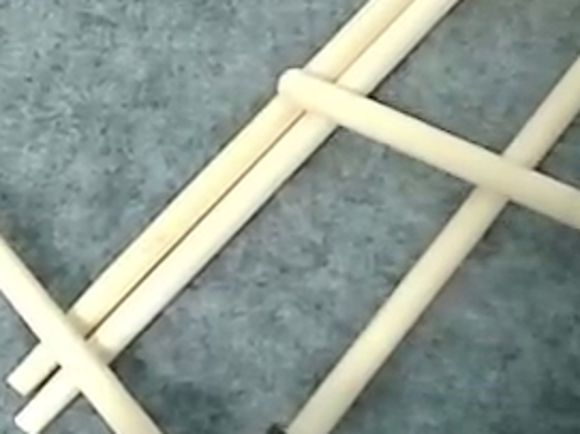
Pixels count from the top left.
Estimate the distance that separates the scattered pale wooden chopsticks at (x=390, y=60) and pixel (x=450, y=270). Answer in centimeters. 3.9 centimeters
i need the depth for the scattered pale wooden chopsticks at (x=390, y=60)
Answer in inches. 6.9 inches
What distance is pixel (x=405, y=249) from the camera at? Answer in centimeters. 16.7 centimeters
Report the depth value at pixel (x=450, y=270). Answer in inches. 6.5 inches
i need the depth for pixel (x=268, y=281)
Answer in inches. 6.5 inches
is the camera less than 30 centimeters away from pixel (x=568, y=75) Yes
